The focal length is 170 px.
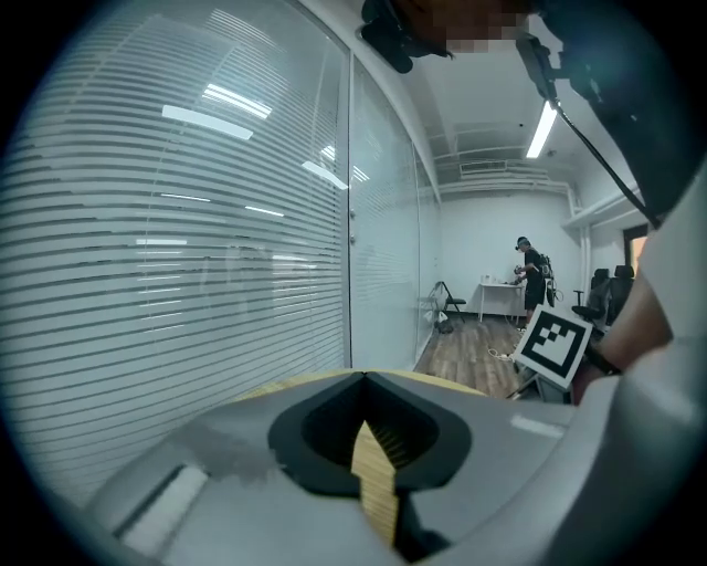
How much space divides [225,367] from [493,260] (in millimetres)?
4233

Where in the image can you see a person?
[533,266]

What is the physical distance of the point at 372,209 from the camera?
2.542 feet

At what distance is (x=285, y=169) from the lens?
37.9 cm

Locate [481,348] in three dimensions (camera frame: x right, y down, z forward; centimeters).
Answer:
(174.0, 91.3, 190.0)

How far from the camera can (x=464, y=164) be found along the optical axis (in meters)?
2.69

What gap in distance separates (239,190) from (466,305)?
4.18 metres

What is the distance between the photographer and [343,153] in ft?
1.87

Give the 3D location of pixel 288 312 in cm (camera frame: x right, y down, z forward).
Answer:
(-17.0, 7.6, 40.8)

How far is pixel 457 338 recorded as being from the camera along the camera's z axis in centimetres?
225.5

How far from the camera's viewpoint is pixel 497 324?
2.56 meters

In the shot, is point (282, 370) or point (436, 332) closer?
point (282, 370)

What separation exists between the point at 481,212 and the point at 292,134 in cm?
395.2

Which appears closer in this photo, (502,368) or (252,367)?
(252,367)

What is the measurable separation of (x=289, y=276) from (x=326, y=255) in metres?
0.15

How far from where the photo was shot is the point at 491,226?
2.85 metres

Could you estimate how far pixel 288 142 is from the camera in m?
0.37

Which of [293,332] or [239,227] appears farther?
[293,332]
